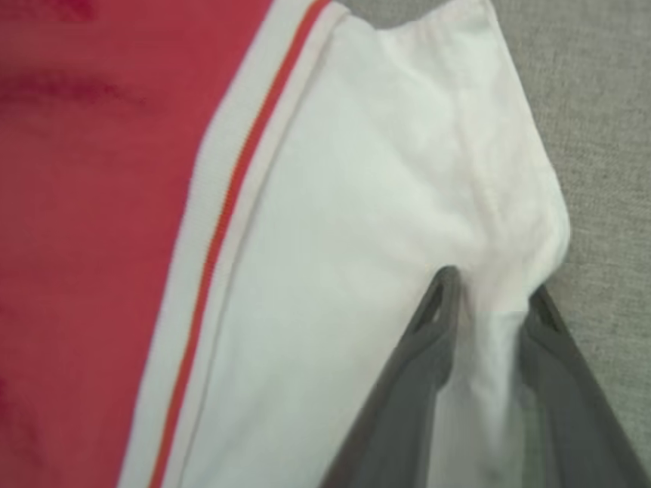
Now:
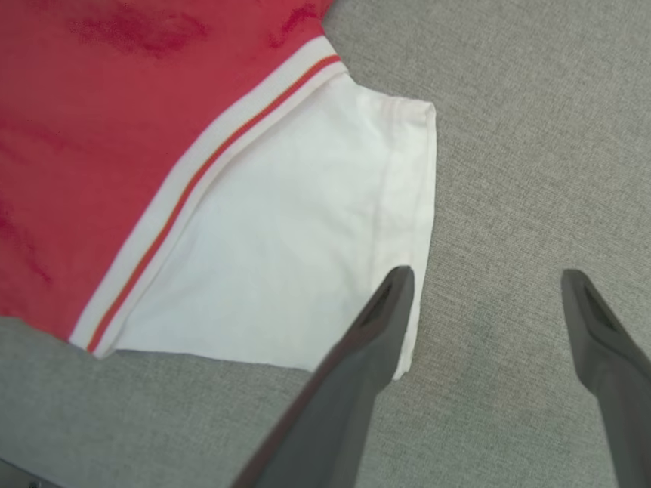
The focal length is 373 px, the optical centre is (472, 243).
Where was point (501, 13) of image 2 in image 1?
out of view
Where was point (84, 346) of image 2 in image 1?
out of view
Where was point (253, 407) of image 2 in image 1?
out of view
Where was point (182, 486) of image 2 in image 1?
out of view
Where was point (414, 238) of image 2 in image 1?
[274, 297]
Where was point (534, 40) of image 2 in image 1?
out of view
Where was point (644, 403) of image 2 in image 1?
on the gripper
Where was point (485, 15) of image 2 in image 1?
out of view
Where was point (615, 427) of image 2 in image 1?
on the gripper
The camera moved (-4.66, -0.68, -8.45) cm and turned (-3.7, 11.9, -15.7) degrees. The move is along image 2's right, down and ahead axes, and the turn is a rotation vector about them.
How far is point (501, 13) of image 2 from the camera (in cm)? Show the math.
In image 1: out of view, so can't triangulate
Depth ≈ 19.4 cm
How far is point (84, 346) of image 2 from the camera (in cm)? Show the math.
In image 1: out of view, so can't triangulate
Depth ≈ 14.7 cm
